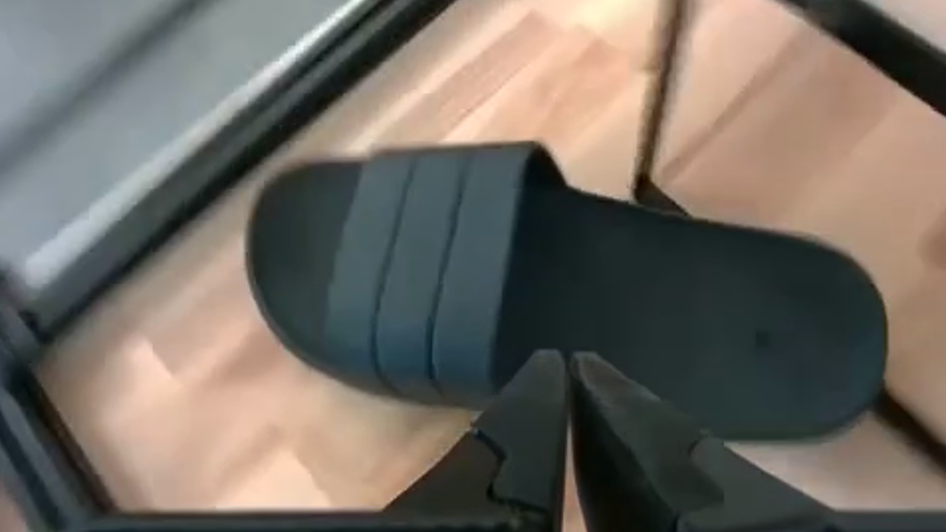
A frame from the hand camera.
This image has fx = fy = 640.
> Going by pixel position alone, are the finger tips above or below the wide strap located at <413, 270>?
Below
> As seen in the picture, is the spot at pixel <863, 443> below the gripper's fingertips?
Yes
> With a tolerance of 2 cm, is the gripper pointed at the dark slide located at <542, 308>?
No
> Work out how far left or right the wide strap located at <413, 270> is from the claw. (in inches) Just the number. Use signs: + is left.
+1.6
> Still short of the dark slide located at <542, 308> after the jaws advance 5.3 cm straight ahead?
Yes
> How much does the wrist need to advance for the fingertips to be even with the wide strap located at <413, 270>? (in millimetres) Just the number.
103
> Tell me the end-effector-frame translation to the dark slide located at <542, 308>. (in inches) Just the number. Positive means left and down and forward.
(-0.1, +1.5, +4.6)
